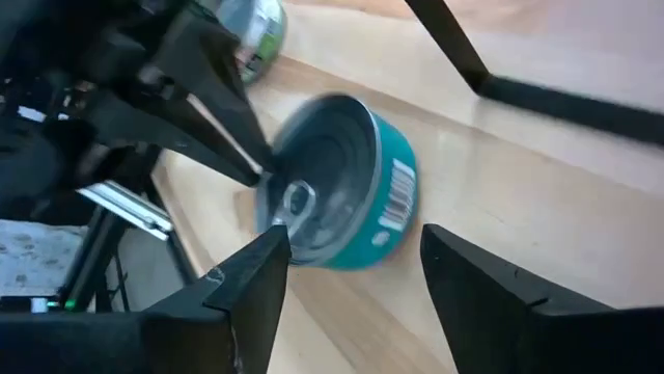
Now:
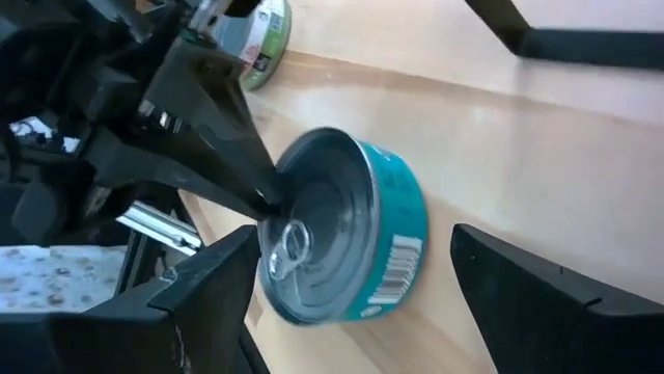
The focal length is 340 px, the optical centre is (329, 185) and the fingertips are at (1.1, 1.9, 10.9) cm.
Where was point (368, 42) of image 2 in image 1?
[356, 61]
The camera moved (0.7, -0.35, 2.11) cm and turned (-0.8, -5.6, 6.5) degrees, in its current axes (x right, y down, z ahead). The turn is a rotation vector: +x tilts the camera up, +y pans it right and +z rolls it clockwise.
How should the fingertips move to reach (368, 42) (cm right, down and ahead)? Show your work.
Match in image 1: (356, 61)
Lens distortion: small
Without the rotation = (356, 61) rotated by (0.8, 5.6, -6.5) degrees = (375, 50)
Shift in y = 50 − 42 = 8 px, too small to triangulate
Estimated depth ≈ 19.1 cm
Right of the camera = (x − centre x) × depth ÷ focal length = (368 − 329) × 19.1 ÷ 340 = 2.2 cm
Down from the camera = (y − centre y) × depth ÷ focal length = (42 − 185) × 19.1 ÷ 340 = -8.0 cm
From the fingertips = (right, down, depth) − fingertips = (2.2, -8.0, 19.1) − (1.1, 1.9, 10.9) = (1.1, -9.9, 8.2) cm
Would the fingertips close on that exact spot? no
